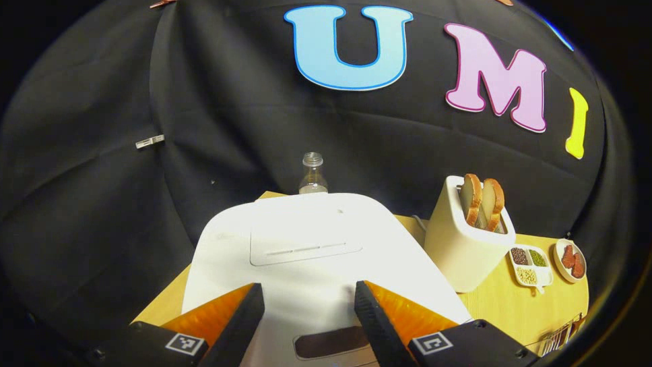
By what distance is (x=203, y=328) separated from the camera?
70 millimetres

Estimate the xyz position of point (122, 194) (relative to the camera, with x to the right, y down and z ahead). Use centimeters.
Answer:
(-64.9, 2.3, 45.9)

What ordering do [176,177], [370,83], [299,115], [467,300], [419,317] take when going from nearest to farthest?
[419,317] → [467,300] → [370,83] → [299,115] → [176,177]

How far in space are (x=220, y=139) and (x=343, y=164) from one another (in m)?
0.400

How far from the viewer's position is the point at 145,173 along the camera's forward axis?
0.542m

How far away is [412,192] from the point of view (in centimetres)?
57.9

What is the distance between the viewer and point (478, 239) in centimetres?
25.0

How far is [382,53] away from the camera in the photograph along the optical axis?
419mm

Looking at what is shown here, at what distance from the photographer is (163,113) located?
54.6 cm

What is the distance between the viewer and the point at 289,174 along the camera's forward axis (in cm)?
63.4

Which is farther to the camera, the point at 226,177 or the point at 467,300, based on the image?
the point at 226,177

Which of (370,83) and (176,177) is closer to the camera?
(370,83)

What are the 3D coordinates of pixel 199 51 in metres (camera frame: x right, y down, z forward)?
(-0.375, -0.482, 0.463)

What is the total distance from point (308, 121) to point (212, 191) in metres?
0.476

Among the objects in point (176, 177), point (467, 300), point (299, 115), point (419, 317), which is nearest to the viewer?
point (419, 317)

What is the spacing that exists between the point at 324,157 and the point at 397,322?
530 millimetres

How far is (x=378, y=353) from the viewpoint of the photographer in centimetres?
7.3

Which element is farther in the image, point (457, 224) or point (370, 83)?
point (370, 83)

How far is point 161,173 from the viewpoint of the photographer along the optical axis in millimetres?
605

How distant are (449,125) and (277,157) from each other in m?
0.485

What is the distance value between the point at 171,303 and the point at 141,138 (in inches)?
23.37

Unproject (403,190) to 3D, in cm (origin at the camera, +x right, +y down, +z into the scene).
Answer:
(21.9, 2.0, 58.4)

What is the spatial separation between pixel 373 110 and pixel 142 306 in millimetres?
1127
